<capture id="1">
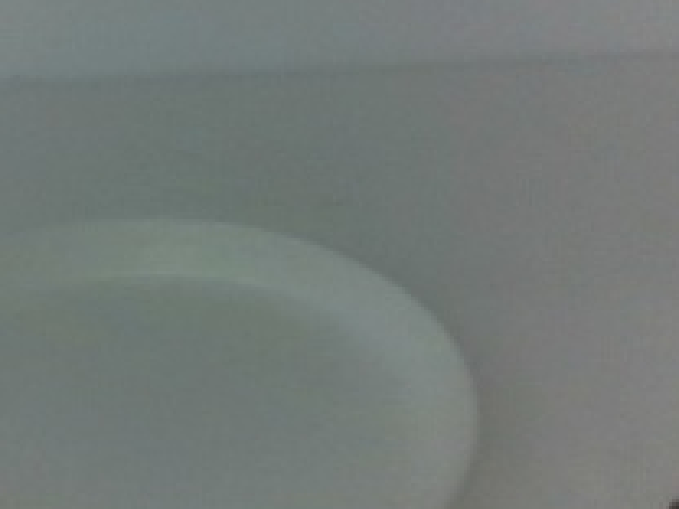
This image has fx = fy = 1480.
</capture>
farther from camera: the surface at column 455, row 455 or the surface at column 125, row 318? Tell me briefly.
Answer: The surface at column 125, row 318, by depth.
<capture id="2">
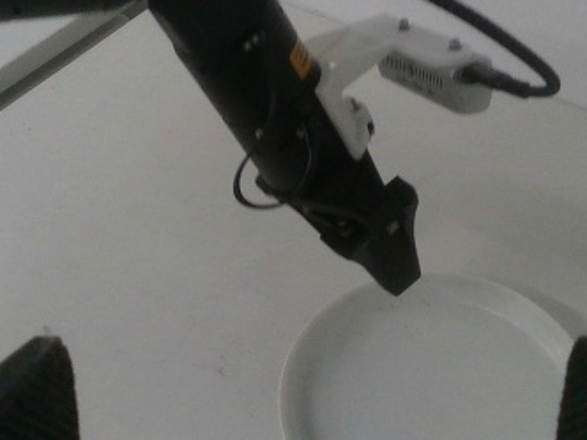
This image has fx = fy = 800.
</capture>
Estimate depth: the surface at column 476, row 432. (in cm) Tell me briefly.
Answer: Roughly 49.3 cm from the viewpoint.
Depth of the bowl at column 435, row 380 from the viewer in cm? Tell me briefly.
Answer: Around 51.9 cm.
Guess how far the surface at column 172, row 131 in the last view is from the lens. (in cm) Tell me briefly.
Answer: The surface at column 172, row 131 in the last view sits about 71.1 cm away.
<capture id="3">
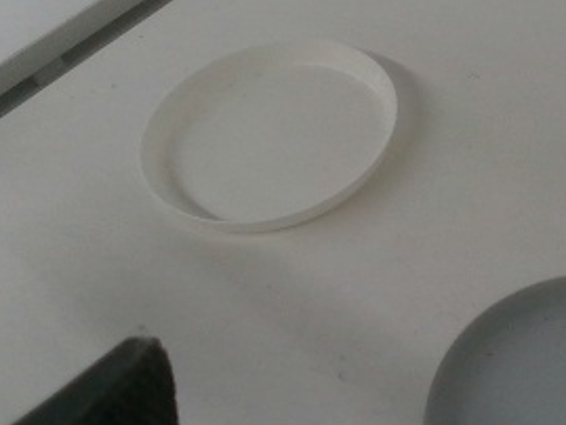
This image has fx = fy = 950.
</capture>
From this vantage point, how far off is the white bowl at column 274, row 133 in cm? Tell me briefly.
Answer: The camera is 69.1 cm from the white bowl at column 274, row 133.
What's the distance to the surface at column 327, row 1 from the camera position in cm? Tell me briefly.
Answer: That's 78.2 cm.
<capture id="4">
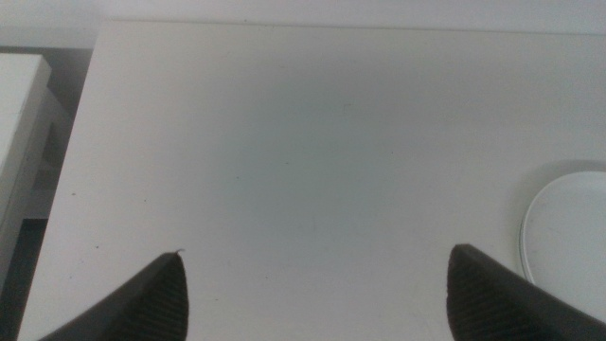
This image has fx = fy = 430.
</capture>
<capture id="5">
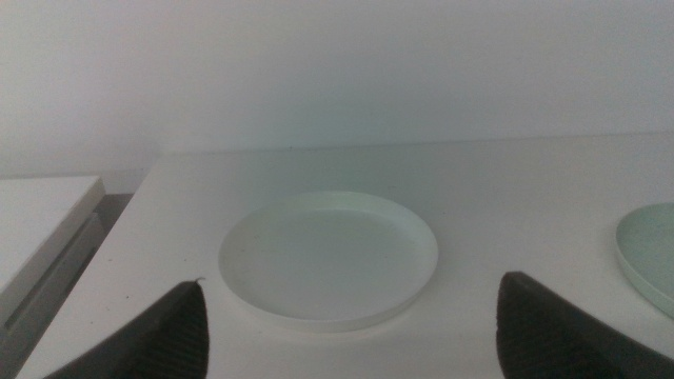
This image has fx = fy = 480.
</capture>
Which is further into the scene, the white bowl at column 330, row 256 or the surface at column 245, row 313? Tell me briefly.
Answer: It's the white bowl at column 330, row 256.
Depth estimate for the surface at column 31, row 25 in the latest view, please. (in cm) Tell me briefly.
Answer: Estimated at 55.2 cm.
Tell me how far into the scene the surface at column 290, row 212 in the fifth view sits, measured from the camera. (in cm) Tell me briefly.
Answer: Close to 48.7 cm.
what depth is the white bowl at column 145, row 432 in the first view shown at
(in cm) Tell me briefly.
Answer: That's 42.5 cm.
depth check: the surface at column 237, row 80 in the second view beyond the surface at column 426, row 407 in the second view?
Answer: No.
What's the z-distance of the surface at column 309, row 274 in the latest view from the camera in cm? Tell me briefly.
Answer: About 40.7 cm.
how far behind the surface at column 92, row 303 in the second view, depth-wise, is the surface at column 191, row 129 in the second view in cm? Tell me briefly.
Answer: I'd say 11.2 cm.
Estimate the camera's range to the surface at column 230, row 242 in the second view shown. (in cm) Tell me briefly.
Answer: 61.7 cm.
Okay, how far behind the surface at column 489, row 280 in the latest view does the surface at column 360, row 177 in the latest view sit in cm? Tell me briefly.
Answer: 17.3 cm, approximately.
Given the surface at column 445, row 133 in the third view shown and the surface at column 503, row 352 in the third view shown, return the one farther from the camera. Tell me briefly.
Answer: I'd go with the surface at column 445, row 133 in the third view shown.
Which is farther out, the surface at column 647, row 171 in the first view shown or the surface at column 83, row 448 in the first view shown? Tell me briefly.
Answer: It's the surface at column 647, row 171 in the first view shown.
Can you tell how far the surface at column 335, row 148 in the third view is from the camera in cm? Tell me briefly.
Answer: I'd say 66.7 cm.
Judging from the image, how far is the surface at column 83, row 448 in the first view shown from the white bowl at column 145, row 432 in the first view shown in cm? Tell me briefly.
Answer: They're about 1.9 cm apart.
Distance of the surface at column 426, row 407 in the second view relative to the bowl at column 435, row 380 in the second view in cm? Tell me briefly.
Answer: My estimate is 2.0 cm.
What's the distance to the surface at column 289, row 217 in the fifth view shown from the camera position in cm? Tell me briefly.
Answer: About 48.5 cm from the camera.
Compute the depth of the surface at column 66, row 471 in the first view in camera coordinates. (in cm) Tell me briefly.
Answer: Maybe 40.7 cm.
